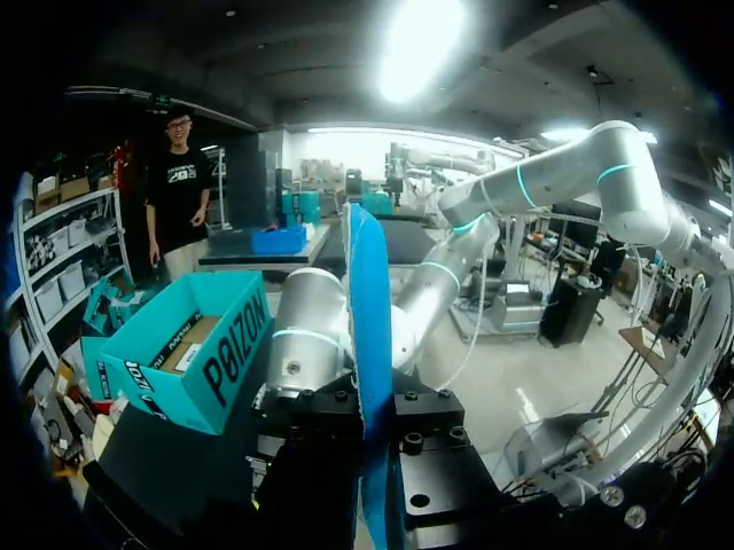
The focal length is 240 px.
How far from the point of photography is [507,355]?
165.5 centimetres

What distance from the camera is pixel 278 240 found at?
1159mm

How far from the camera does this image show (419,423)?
69mm

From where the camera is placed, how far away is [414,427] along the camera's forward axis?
0.227 feet
